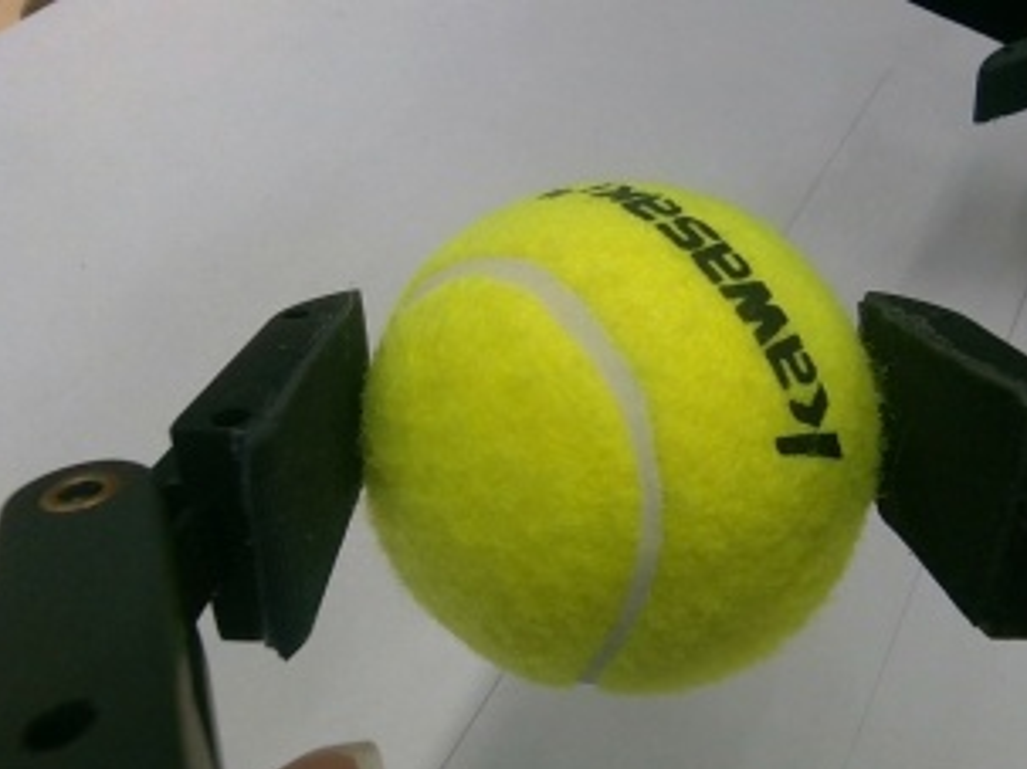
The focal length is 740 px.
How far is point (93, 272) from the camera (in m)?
0.24
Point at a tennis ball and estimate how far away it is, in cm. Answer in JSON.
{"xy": [618, 398], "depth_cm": 6.3}
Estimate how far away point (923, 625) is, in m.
0.22
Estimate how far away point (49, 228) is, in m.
0.24
